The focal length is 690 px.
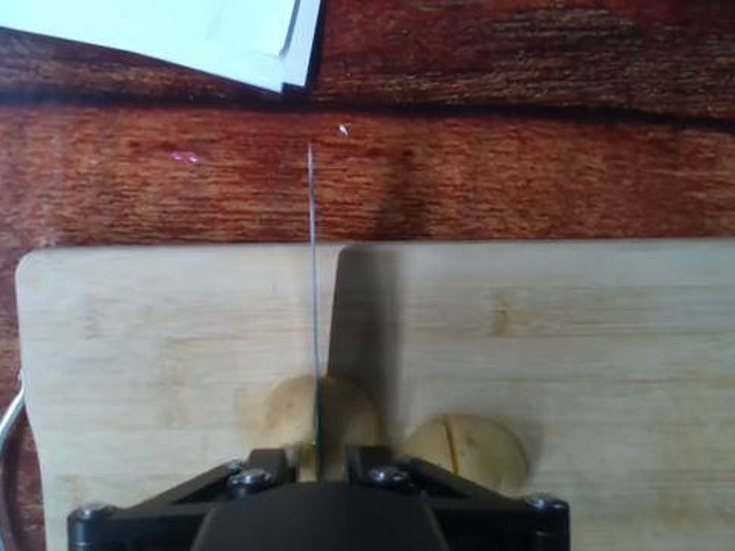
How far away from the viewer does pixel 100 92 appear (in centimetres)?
29.2

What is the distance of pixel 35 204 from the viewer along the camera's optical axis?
0.298m

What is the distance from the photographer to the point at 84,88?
0.956ft

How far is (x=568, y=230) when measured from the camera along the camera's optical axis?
307 mm

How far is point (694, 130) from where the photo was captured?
11.93 inches

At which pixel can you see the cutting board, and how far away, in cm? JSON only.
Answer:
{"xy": [634, 368], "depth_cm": 29.8}

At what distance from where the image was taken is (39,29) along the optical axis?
0.936 feet

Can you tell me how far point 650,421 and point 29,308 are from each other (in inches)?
10.52

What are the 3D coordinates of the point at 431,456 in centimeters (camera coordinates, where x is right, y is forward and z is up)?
(2.6, 28.6, -7.4)

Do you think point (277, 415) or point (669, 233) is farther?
point (669, 233)

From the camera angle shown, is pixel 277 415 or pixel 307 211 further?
pixel 307 211

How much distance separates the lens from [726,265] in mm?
293

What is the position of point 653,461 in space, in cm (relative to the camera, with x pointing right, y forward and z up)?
(12.2, 30.4, -7.9)

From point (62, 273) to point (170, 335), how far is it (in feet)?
0.172

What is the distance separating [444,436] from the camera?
0.288m

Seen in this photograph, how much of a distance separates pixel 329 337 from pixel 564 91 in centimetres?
14.5

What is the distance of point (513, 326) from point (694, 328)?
7.4cm
